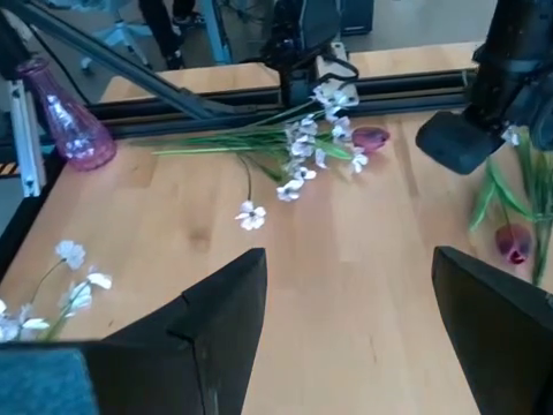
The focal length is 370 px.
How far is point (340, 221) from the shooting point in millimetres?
435

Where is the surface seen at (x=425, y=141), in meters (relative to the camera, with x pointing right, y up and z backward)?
(0.146, 0.065, -0.352)

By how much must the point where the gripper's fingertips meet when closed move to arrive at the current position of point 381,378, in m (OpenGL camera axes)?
(0.071, -0.131, -0.209)

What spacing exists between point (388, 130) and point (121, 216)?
0.382 meters

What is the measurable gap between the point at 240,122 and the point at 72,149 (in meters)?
0.234

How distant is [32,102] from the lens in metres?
0.533

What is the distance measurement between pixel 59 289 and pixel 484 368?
456 millimetres

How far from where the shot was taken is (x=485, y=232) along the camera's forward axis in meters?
0.394

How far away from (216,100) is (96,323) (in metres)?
0.365

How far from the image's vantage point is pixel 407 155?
1.616ft

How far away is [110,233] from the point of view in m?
0.477

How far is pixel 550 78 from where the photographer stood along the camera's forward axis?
263 millimetres

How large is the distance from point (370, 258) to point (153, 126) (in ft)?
1.286

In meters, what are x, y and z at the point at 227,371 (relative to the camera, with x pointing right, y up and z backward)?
(-0.010, -0.033, -0.075)

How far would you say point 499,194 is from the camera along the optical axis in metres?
0.424

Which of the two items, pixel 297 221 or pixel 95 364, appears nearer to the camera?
pixel 95 364

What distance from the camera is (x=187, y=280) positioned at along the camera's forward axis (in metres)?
0.414

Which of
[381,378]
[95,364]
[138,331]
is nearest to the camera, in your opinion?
[95,364]

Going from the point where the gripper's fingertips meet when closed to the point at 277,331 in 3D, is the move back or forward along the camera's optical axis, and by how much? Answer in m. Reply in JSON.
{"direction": "forward", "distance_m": 0.252}

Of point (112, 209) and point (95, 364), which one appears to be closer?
point (95, 364)

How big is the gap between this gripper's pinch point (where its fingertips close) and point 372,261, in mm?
300

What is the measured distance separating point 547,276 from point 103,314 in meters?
0.456

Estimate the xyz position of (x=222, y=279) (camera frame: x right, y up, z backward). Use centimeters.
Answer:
(-1.2, -1.6, -8.4)

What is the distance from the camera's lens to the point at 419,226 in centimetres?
41.3

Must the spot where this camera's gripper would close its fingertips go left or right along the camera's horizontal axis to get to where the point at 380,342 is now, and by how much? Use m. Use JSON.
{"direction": "right", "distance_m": 0.076}

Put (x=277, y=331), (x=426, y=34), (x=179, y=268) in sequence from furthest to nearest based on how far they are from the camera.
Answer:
(x=426, y=34), (x=179, y=268), (x=277, y=331)
